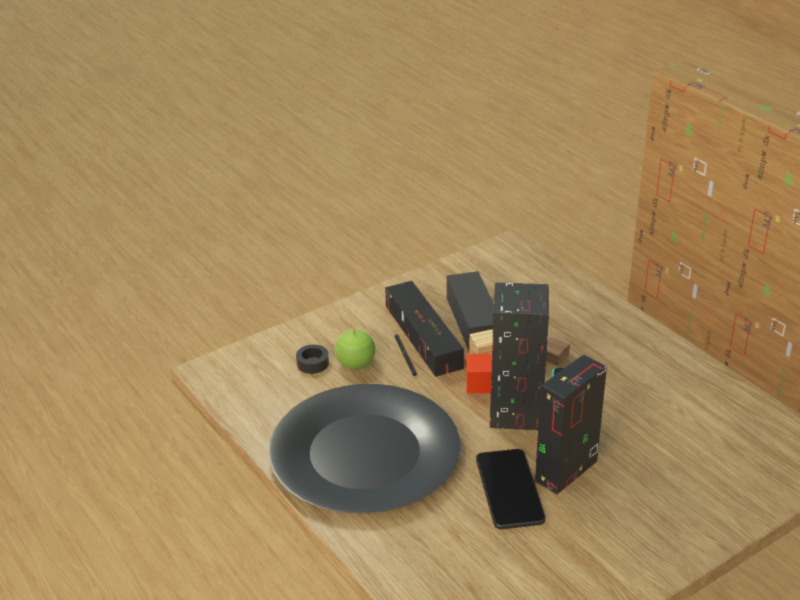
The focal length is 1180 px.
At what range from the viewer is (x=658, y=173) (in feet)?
9.647

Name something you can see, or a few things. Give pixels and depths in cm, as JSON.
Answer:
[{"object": "block", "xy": [556, 351], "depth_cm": 180.0}]

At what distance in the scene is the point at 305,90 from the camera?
4.537 m

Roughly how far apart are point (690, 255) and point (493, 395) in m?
1.443

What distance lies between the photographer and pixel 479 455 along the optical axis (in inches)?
64.33

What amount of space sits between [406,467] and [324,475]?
11.3 centimetres

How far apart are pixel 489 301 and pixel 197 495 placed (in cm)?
116.2

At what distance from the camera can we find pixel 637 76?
4.583m

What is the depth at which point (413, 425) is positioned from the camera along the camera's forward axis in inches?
66.58

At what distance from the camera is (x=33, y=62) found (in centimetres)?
480.4

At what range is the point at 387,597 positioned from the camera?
144.2 cm

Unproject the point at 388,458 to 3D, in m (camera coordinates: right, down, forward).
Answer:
(-0.016, 0.220, 1.639)

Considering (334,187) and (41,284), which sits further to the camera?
(334,187)

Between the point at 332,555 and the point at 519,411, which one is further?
the point at 519,411

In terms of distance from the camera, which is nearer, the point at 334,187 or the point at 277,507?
the point at 277,507

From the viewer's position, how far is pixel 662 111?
285.3 centimetres

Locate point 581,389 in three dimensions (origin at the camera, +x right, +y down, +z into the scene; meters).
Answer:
(0.232, 0.114, 1.506)

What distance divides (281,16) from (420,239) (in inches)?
76.30
